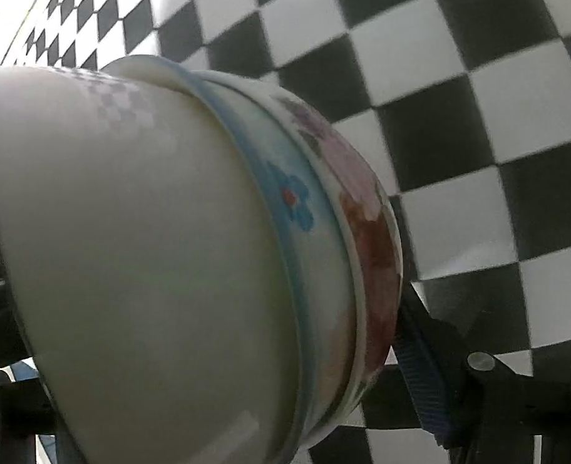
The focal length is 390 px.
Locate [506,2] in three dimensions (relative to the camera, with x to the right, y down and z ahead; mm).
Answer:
(85, -84, 108)

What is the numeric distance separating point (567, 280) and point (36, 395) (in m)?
0.169

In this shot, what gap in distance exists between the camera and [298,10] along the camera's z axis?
162 millimetres

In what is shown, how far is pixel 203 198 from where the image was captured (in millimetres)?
60

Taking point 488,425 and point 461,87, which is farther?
point 461,87

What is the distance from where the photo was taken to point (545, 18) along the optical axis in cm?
10.1

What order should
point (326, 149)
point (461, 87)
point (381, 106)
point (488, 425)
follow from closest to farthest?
point (488, 425), point (326, 149), point (461, 87), point (381, 106)

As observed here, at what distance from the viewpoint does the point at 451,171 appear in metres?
0.137

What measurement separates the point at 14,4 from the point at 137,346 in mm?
598

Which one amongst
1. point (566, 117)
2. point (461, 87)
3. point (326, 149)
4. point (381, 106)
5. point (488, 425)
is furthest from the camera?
point (381, 106)

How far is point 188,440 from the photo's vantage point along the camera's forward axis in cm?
5.3

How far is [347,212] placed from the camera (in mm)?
81

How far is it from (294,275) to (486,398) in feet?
0.159

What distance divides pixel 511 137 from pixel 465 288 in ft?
0.202

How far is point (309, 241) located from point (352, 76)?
0.363 ft

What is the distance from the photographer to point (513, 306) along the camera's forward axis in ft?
0.427

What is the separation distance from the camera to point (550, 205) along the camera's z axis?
0.382 ft

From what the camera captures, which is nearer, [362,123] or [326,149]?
[326,149]

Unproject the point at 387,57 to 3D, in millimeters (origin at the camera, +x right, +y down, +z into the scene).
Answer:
(43, -71, 142)

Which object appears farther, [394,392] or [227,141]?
[394,392]

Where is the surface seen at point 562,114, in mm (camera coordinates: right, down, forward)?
(100, -38, 107)

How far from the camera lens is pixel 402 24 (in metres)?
0.135
